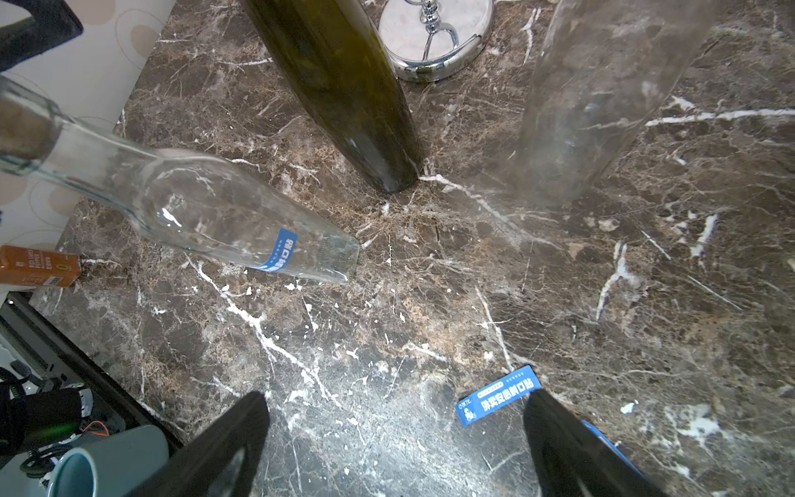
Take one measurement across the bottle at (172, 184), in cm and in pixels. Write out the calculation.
True span ≈ 5.0 cm
Endpoints: (152, 239), (185, 150)
Span in the image = √((185 − 152)² + (239 − 150)²) = 95 px
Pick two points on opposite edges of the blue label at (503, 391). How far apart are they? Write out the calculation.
True span ≈ 7.9 cm
Endpoints: (458, 415), (535, 375)
Span in the image = √((535 − 458)² + (415 − 375)²) = 87 px
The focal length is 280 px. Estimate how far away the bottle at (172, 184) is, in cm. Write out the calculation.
Distance from the camera = focal length × true span / span in the image = 280 × 5.0 / 95 = 14.7 cm
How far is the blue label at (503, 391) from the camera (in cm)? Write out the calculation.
Distance from the camera = focal length × true span / span in the image = 280 × 7.9 / 87 = 25.4 cm
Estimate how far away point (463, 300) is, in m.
0.283
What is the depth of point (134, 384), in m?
0.384
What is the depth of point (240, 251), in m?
0.180
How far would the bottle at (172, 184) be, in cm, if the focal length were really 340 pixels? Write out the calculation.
Distance from the camera = focal length × true span / span in the image = 340 × 5.0 / 95 = 17.9 cm
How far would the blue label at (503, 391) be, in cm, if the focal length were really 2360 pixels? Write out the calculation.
Distance from the camera = focal length × true span / span in the image = 2360 × 7.9 / 87 = 214.3 cm
